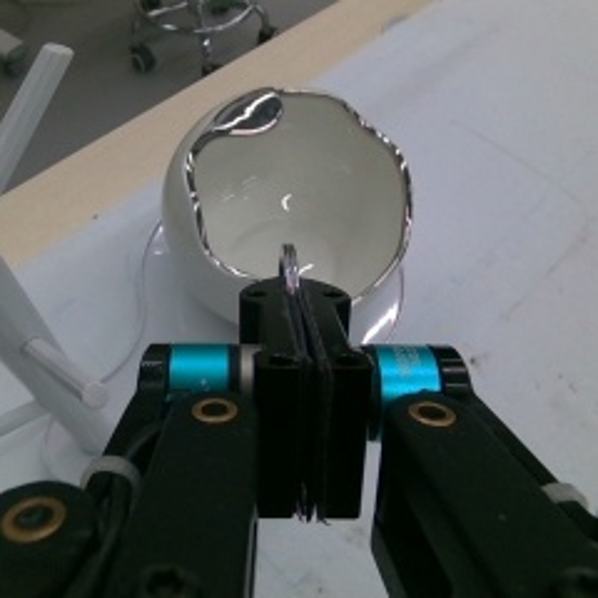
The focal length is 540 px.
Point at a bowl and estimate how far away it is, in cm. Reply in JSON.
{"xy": [285, 173], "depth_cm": 32.6}
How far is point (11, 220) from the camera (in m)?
0.397
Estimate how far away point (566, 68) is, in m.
0.471
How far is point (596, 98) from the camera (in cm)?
45.3
